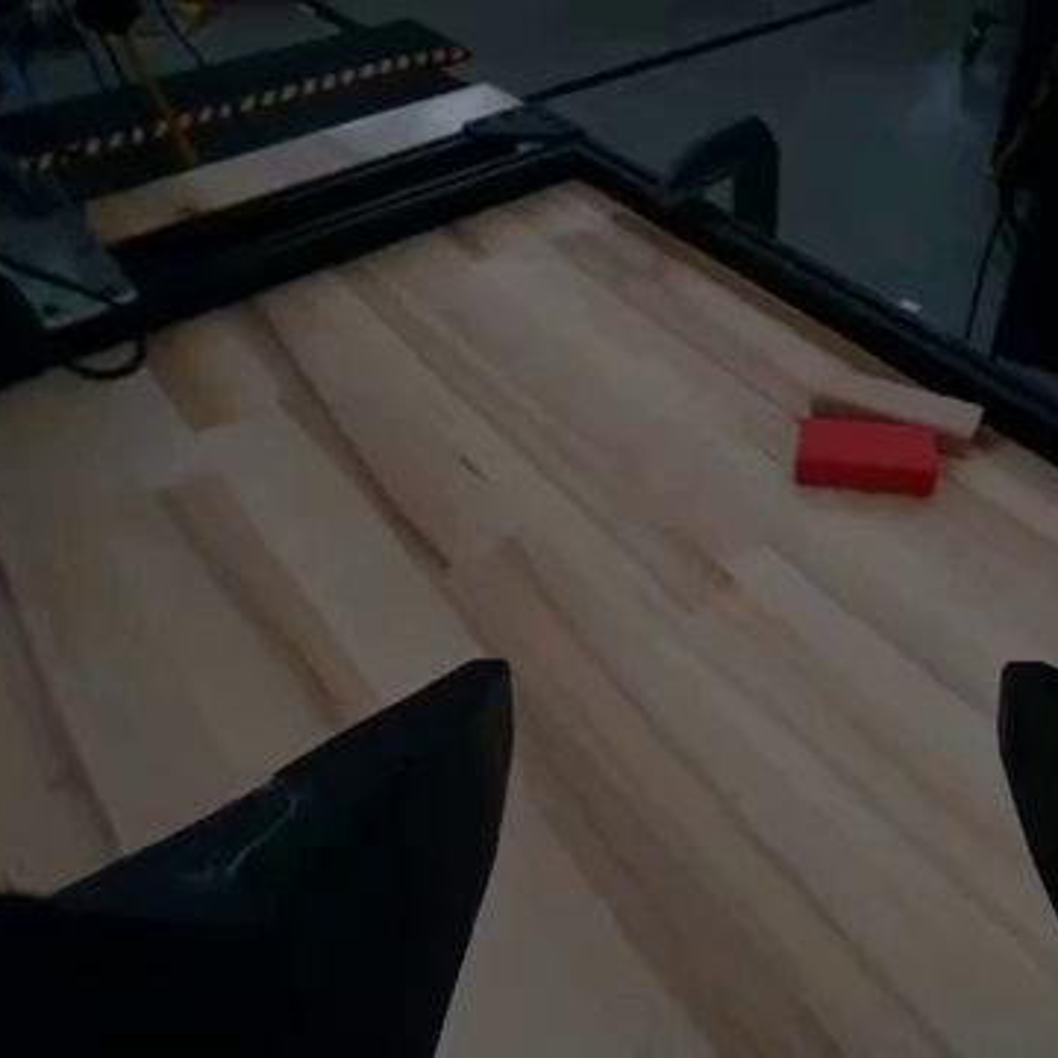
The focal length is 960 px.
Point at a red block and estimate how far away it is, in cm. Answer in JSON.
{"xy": [877, 456], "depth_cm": 41.5}
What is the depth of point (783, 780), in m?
0.323
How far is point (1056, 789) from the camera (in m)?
0.093
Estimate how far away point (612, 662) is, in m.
0.359
